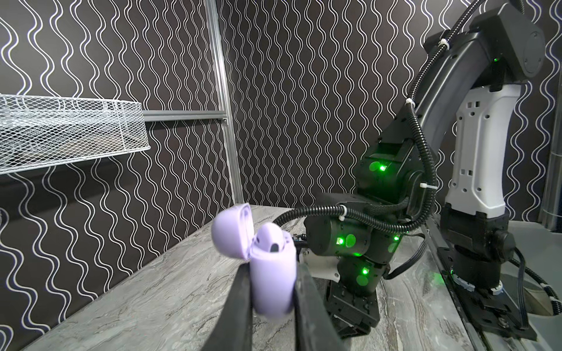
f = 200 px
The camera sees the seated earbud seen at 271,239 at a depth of 8.6 cm.
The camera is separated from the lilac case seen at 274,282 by 7.8 cm.
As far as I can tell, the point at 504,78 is 27.6 cm from the camera.
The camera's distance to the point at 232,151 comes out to 94.2 cm.
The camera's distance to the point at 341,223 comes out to 22.4 cm.
